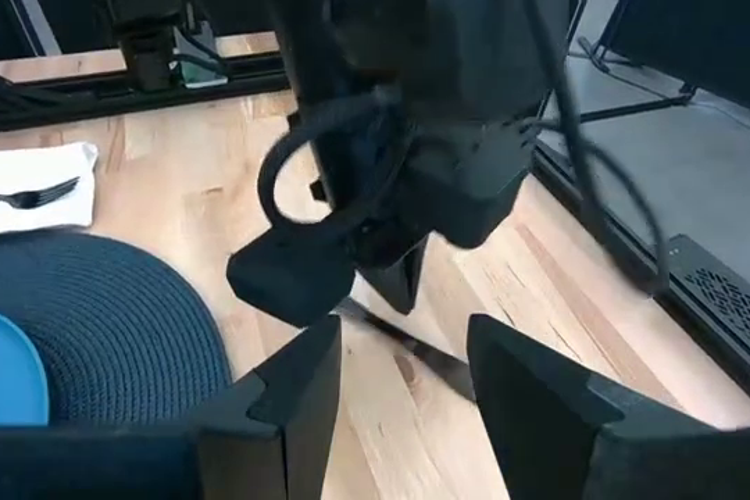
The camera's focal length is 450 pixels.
Would the gripper still be short of the thin dark utensil at pixel (449, 368) after advancing 29 cm in the direction it points? Yes or no?
Answer:
No.
Before grasping the thin dark utensil at pixel (449, 368), what lateral and vertical alignment move is needed? Use a full sentence.
Answer:
Lining the jaws up with the thin dark utensil at pixel (449, 368) requires a translation of 5.3 cm to the right and 13.7 cm down.
